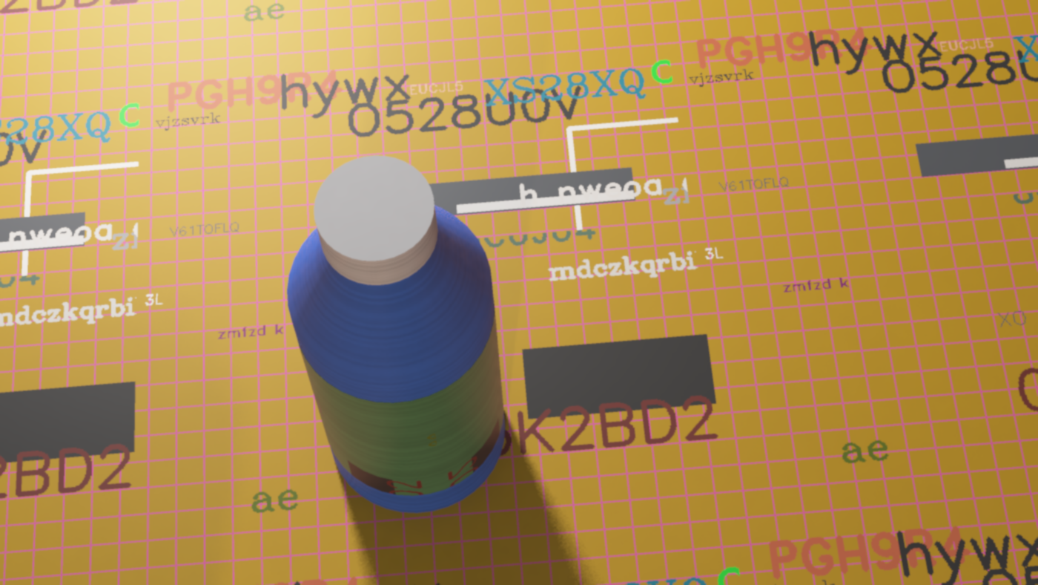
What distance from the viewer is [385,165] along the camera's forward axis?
0.48 m

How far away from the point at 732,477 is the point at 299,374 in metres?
0.14

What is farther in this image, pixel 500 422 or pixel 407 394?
pixel 500 422

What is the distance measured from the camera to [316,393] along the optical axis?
541 millimetres

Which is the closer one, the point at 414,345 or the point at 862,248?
the point at 414,345

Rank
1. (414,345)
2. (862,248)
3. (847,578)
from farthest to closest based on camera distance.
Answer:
(862,248) > (847,578) > (414,345)

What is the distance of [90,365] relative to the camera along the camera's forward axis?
61.6cm

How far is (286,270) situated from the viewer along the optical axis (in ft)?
2.07

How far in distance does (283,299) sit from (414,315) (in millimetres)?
142

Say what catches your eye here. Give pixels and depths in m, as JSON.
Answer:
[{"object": "bottle", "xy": [399, 338], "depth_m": 0.494}]

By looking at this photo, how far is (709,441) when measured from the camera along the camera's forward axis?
59.8cm

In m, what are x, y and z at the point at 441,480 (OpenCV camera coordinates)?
(-0.023, 0.056, 0.571)

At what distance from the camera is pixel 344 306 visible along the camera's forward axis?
491mm

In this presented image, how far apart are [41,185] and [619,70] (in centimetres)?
20.1

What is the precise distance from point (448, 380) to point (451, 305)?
0.085 ft

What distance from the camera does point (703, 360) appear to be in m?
0.61

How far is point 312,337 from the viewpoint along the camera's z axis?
0.50m

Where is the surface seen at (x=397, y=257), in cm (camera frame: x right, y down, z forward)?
(-3.0, -0.8, 47.0)
